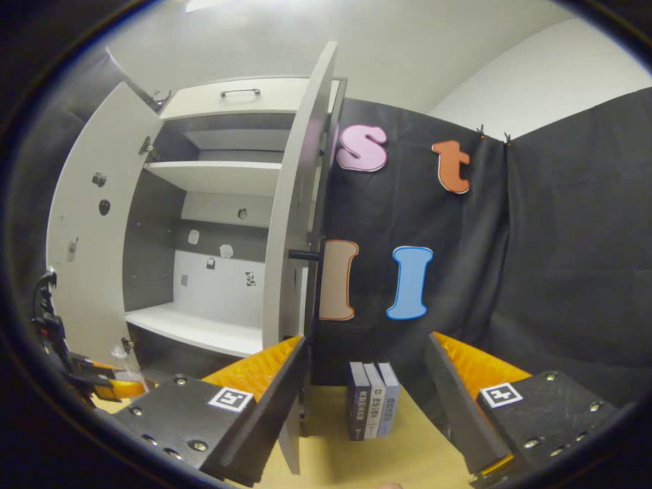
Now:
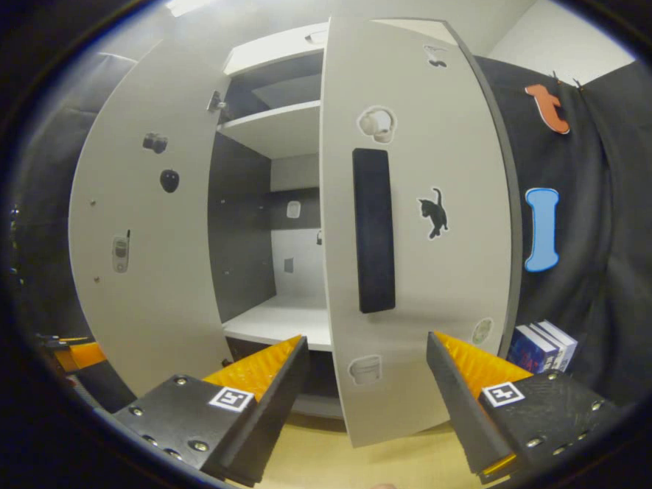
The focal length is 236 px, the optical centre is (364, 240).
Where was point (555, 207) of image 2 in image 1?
[426, 264]
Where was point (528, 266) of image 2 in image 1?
[389, 314]
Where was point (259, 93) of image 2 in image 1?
[187, 134]
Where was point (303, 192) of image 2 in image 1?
[202, 224]
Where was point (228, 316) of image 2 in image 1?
[129, 308]
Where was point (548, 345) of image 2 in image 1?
[366, 382]
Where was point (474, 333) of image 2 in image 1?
hidden
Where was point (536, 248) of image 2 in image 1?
[399, 299]
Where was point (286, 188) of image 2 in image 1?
[192, 219]
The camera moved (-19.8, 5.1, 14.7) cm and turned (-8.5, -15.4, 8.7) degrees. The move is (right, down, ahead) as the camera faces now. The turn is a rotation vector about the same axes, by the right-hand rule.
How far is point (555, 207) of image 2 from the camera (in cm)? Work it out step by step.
In image 1: (426, 264)
Lens distortion: too large to triangulate
Estimated depth ≈ 61.2 cm
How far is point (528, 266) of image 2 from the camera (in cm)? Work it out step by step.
In image 1: (389, 314)
Lens distortion: too large to triangulate
Estimated depth ≈ 64.9 cm
